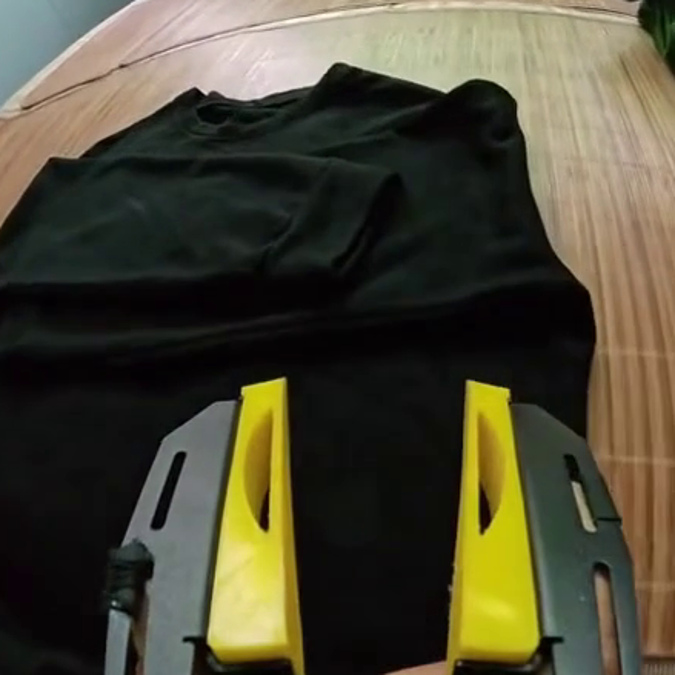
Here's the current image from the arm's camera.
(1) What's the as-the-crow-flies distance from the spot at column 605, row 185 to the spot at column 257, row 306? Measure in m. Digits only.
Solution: 0.313
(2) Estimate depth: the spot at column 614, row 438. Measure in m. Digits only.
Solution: 0.216
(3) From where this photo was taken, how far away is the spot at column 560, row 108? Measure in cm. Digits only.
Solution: 40.1
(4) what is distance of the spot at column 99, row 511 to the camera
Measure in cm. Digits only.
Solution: 25.2
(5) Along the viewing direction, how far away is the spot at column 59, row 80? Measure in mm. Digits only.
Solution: 973
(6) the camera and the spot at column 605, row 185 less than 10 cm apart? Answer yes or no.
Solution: no
